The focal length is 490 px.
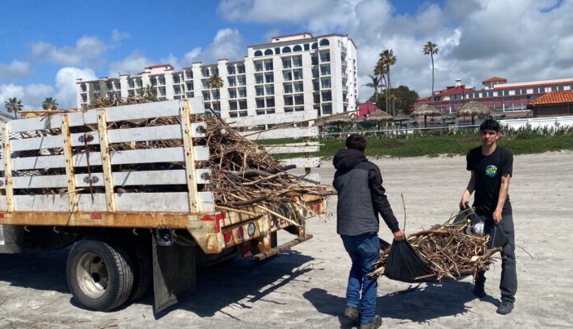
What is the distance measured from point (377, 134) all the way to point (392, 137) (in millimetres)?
1341

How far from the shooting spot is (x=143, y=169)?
5.33 meters

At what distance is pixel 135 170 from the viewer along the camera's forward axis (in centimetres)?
528

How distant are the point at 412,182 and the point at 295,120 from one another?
400 inches

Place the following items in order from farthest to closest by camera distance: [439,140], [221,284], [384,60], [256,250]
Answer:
[384,60]
[439,140]
[221,284]
[256,250]

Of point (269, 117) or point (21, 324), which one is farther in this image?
point (269, 117)

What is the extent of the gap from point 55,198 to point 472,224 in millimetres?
4596

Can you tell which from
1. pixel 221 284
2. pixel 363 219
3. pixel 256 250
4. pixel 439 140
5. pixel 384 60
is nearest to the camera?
pixel 363 219

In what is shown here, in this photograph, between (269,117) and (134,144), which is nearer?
(134,144)

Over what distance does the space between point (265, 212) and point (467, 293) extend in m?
2.48

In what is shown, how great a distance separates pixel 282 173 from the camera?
19.7 feet

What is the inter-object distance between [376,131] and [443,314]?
24.9 meters

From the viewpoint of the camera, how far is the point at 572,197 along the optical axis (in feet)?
37.8

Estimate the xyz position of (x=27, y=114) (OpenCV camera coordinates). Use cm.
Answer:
(-323, -62, 610)

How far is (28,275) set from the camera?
23.7ft

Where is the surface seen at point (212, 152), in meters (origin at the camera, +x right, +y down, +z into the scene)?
(-0.86, -0.14, 5.66)

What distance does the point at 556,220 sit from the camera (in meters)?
9.14

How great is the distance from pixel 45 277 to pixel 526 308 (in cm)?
626

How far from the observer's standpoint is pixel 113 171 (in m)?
5.29

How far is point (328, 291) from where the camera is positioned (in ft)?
19.1

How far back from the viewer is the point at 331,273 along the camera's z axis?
657 cm

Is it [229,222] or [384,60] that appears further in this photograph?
[384,60]

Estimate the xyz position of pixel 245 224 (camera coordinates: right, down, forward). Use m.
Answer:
(-0.42, 0.61, 5.00)
